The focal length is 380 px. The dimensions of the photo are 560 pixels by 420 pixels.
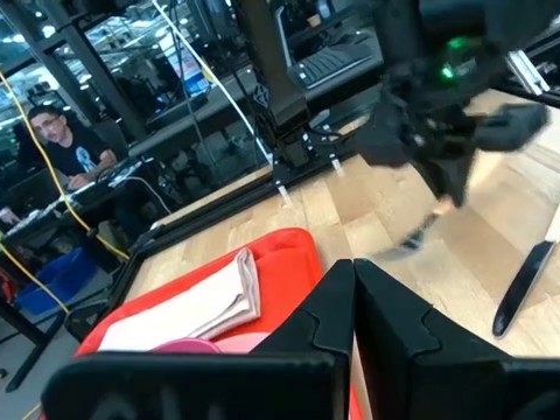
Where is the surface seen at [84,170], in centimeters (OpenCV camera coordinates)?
(-131.1, -26.3, 263.3)

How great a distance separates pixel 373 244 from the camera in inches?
17.09

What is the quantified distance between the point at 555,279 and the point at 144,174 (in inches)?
76.68

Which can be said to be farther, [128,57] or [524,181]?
[128,57]

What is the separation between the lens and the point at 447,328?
0.064m

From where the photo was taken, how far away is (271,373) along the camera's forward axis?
0.036 meters

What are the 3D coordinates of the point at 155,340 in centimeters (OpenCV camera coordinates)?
(-15.2, 16.0, 47.3)

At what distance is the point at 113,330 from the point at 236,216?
0.909ft

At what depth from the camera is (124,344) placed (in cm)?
48.9

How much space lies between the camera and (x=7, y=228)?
214.3 cm

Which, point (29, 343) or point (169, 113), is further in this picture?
point (29, 343)

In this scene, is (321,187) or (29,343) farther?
(29,343)

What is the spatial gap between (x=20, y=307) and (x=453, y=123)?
344.8cm

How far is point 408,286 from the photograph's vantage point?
353mm

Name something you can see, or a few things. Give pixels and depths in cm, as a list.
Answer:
- person (58, 145): 257.2 cm

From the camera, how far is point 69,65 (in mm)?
3078

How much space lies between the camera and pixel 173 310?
0.508 metres

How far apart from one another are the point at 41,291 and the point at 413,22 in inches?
128.35
